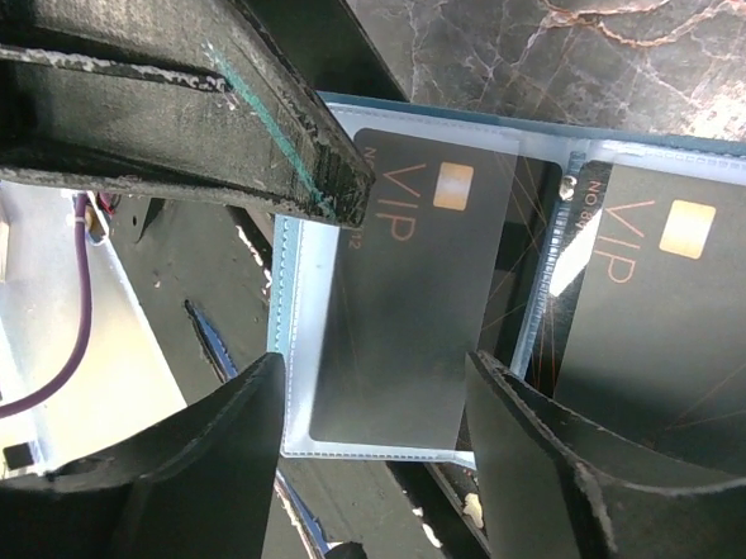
Q1. Work out how far the gripper fingertips are from the card holder located at (399,424). Give it in centimeters.
A1. 1.8 cm

Q2. Work out how far the gripper fingertips are from the black VIP card located at (683,326). Give it in centimeters.
A2. 7.5 cm

